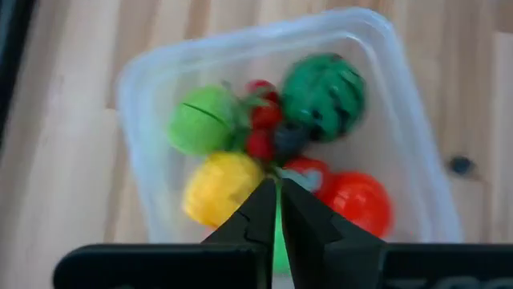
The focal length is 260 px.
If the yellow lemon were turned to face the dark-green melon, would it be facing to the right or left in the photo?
right
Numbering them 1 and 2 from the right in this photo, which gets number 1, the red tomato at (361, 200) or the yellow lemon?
the red tomato
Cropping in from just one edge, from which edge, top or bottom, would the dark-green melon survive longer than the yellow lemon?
bottom
